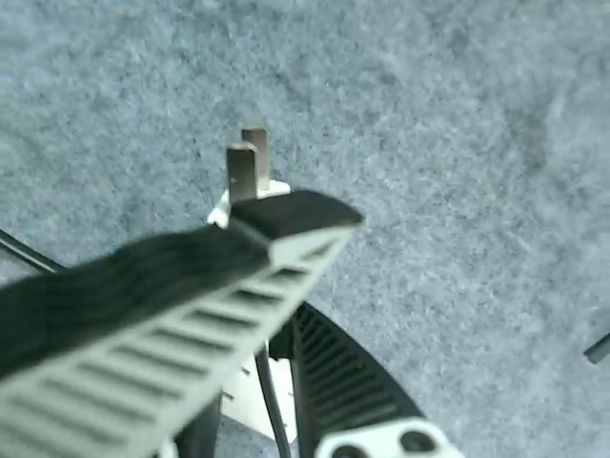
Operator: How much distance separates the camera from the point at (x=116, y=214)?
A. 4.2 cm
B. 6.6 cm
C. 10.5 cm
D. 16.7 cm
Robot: D
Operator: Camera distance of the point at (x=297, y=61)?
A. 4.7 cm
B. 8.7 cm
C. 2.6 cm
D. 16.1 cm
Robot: D
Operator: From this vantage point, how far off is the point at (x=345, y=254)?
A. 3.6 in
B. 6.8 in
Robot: B
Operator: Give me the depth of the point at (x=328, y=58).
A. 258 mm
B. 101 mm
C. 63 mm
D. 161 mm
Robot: D
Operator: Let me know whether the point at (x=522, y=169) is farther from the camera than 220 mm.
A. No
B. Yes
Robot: A
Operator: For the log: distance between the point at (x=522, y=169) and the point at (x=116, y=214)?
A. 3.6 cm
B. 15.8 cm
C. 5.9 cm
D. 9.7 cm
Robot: B
